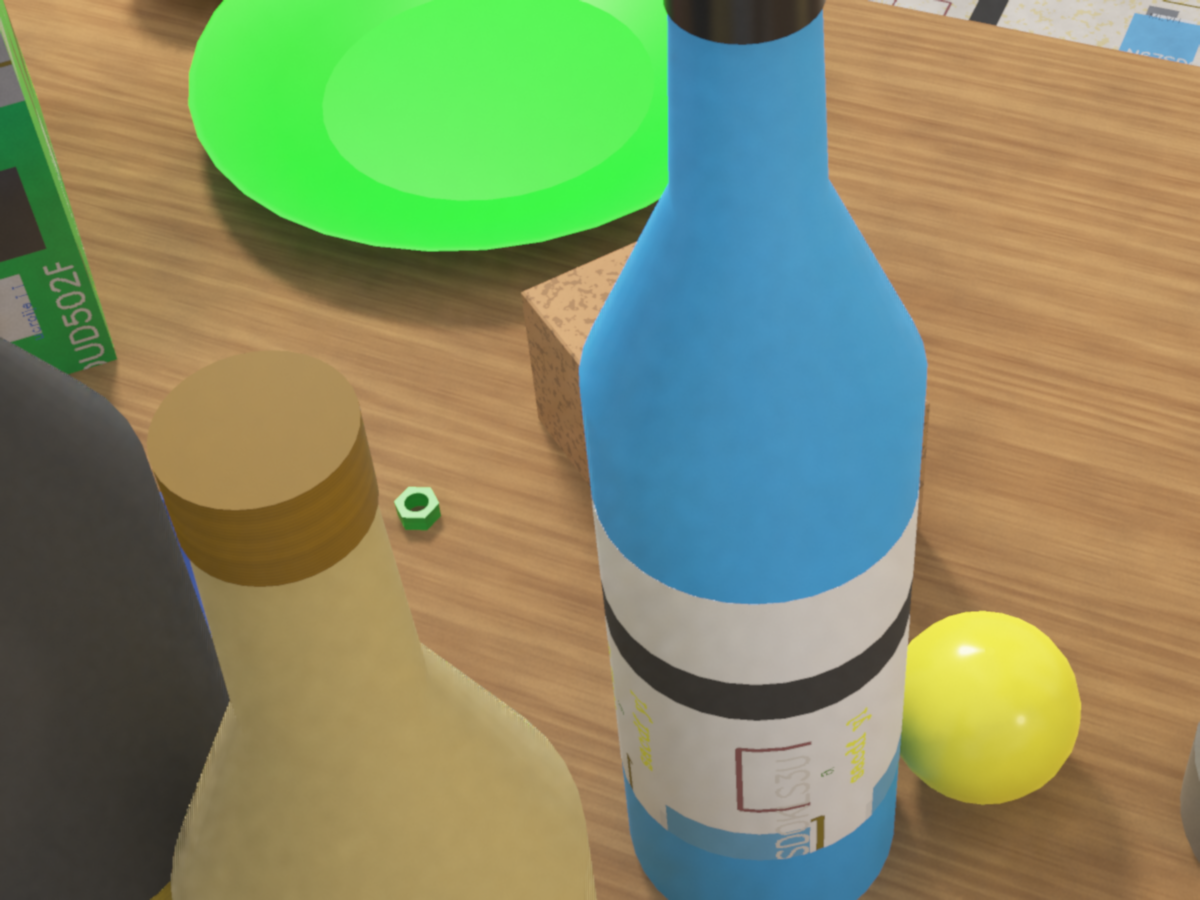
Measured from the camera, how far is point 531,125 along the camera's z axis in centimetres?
78.7

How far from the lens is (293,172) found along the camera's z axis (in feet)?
2.506

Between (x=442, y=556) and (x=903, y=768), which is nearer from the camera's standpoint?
(x=903, y=768)

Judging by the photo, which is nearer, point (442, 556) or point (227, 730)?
point (227, 730)

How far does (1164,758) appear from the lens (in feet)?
1.915

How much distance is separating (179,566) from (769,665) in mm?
144

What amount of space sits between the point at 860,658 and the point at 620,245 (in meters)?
0.304

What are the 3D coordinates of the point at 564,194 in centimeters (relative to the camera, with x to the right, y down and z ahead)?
(-1.3, -9.5, 75.3)

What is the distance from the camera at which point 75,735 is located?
357 millimetres

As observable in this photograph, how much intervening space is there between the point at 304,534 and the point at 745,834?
10.44 inches

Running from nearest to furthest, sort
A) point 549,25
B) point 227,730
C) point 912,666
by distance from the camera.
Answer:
point 227,730, point 912,666, point 549,25

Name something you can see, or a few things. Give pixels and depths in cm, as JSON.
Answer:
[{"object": "plate", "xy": [437, 115], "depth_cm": 79.5}]

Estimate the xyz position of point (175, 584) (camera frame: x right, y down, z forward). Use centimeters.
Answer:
(-7.9, 2.5, 37.8)

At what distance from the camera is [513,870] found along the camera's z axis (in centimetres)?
34.4

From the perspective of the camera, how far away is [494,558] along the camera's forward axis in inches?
25.59

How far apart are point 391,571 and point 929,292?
0.444 metres

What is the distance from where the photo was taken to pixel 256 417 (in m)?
0.283

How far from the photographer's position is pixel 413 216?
0.747 meters
